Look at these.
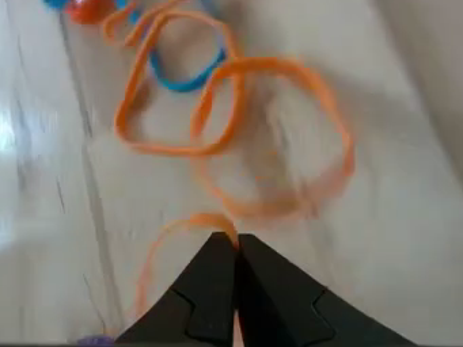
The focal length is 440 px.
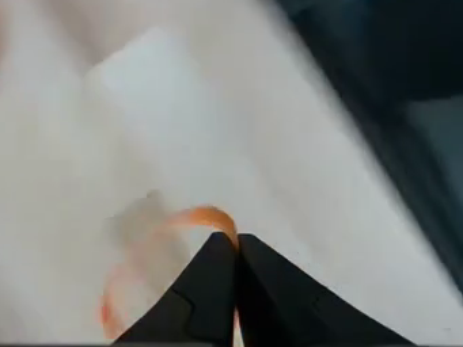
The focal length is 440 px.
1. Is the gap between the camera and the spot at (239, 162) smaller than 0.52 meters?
Yep.
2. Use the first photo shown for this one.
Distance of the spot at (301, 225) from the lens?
0.143 meters.
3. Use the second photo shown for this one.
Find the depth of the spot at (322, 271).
0.232 meters.
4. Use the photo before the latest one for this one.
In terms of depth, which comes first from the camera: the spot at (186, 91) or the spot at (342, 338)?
The spot at (342, 338).
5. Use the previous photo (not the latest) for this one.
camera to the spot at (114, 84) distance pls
0.193 meters.
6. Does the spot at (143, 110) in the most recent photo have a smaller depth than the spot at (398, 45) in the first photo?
Nope.
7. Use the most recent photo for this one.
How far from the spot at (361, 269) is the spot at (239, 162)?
0.084 meters.
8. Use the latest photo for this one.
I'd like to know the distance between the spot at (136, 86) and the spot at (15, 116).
0.066 meters.
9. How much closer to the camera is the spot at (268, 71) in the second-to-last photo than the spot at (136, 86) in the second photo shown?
0.067 meters.
